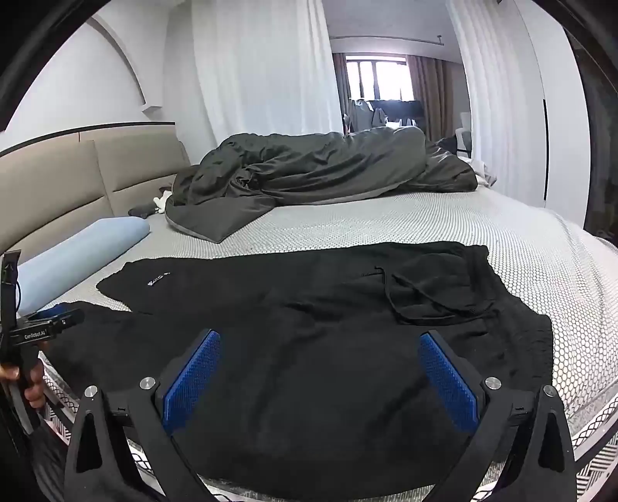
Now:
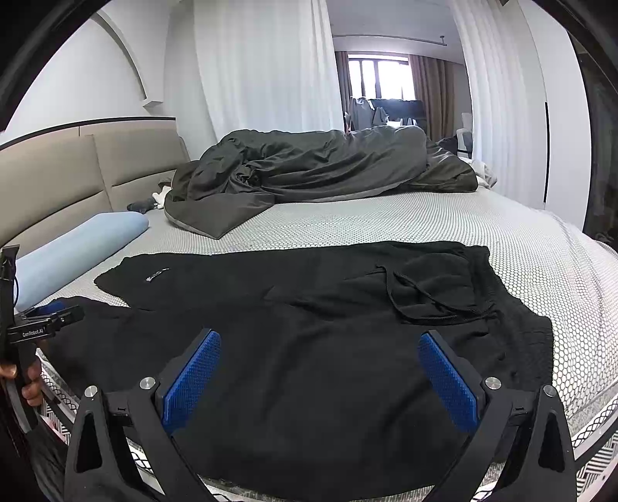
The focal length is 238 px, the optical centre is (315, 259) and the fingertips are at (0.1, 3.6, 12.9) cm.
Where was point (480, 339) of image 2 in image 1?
[479, 338]
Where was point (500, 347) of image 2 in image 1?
[498, 346]
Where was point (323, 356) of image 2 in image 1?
[320, 356]
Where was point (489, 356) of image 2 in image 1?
[488, 355]
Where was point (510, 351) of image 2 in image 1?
[509, 350]
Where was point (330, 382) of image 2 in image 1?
[324, 384]
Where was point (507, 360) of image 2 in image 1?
[506, 359]
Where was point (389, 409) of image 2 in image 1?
[386, 408]
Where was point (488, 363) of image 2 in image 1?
[487, 362]
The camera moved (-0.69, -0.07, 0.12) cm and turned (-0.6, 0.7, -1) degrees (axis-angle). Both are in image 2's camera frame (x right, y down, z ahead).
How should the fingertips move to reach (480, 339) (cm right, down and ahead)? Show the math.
In image 1: (479, 338)
Lens distortion: too large to triangulate
Estimated depth ~ 17.7 cm
Right of the camera ~ 15.8 cm
Down from the camera ~ 7.6 cm
Offset = (right, down, depth) - fingertips = (15.8, 7.6, 17.7) - (0.1, 3.6, 12.9) = (15.7, 4.0, 4.8) cm
Between the fingers? no
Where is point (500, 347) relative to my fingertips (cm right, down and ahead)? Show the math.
In image 1: (498, 346)
Lens distortion: too large to triangulate
Estimated depth ~ 16.0 cm
Right of the camera ~ 17.2 cm
Down from the camera ~ 8.2 cm
Offset = (right, down, depth) - fingertips = (17.2, 8.2, 16.0) - (0.1, 3.6, 12.9) = (17.1, 4.6, 3.1) cm
Between the fingers? no
